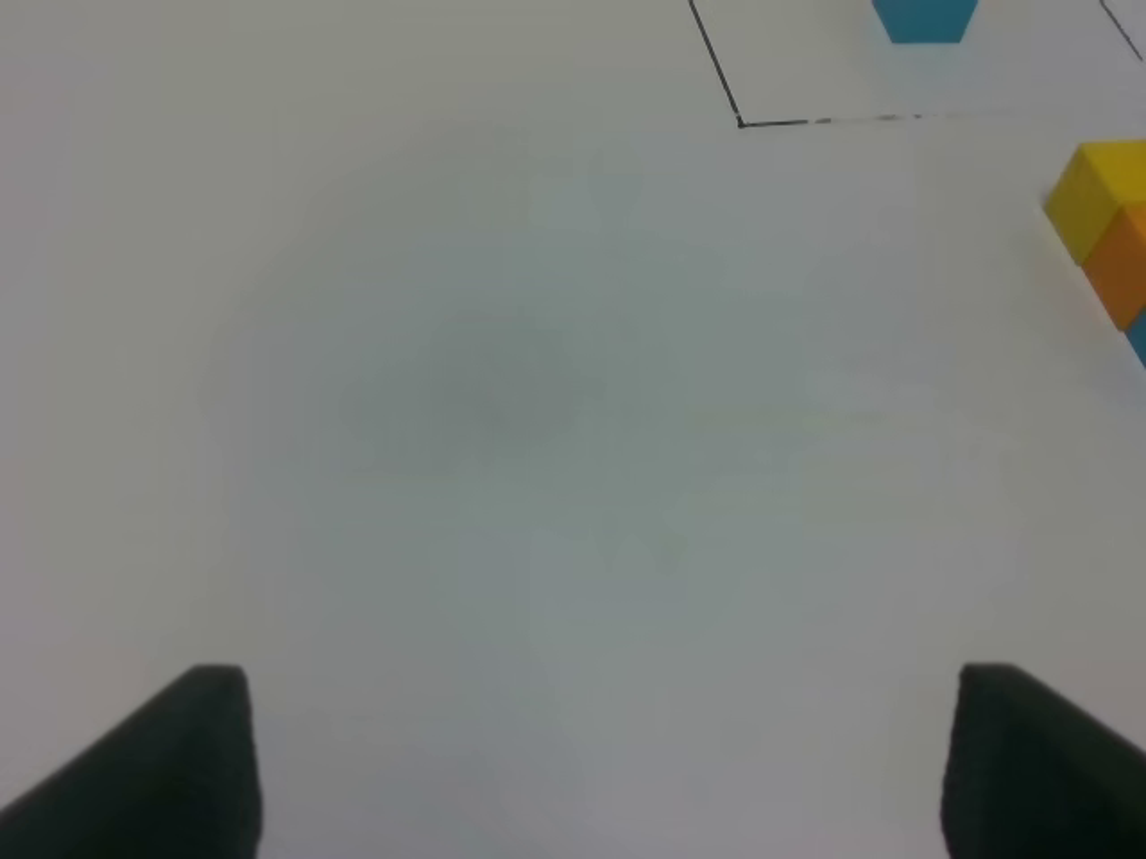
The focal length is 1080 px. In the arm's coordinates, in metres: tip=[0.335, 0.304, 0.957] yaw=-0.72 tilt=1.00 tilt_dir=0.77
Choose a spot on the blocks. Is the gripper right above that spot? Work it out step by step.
Blocks: at (1109, 231)
Where the gripper would land: below the picture
Gap right in the picture: about 0.250 m
Gap up in the picture: about 0.286 m
Picture right, in the arm's axes = (cos(yaw), sin(yaw)) = (cos(-0.72), sin(-0.72)) = (0.752, -0.659)
Picture up, in the arm's axes = (-sin(yaw), cos(yaw)) = (0.659, 0.752)
Move = gap right * picture right + gap up * picture up = 0.250 * (0.752, -0.659) + 0.286 * (0.659, 0.752) = (0.376, 0.050) m
Target = tip + move = (0.335, 0.304) + (0.376, 0.050) = (0.711, 0.354) m
Length of the move = sqrt(0.376^2 + 0.050^2) = 0.379 m
Lined up (within 0.02 m)? 0.379 >= 0.02, so no
